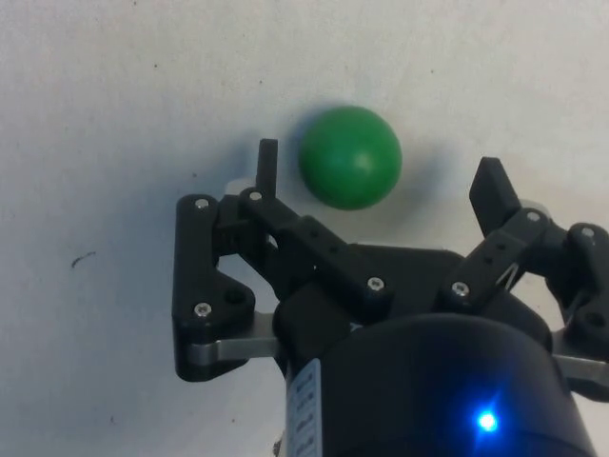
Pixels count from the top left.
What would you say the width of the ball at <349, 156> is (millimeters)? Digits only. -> 42
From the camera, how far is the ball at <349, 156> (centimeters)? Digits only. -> 22.8
